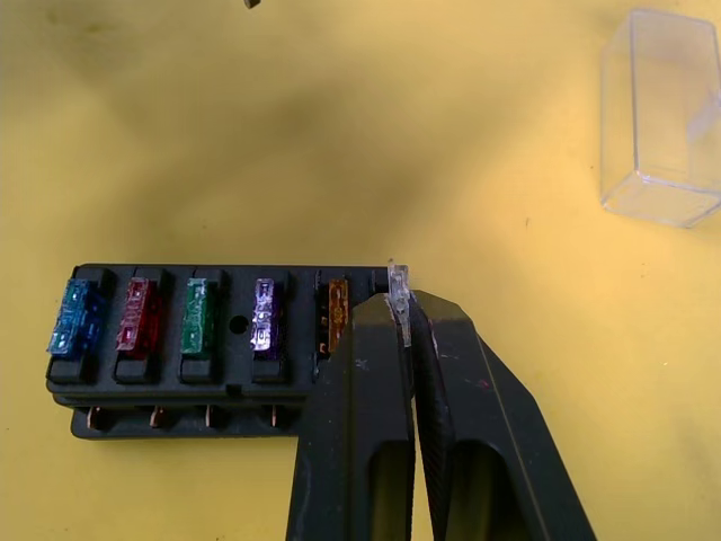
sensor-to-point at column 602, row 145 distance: 0.180 meters
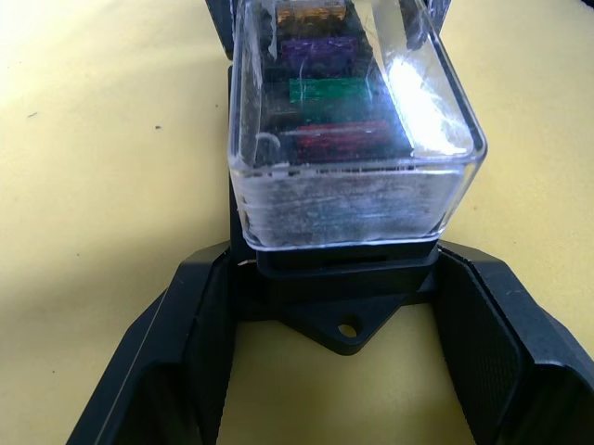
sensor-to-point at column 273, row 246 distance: 0.069 meters
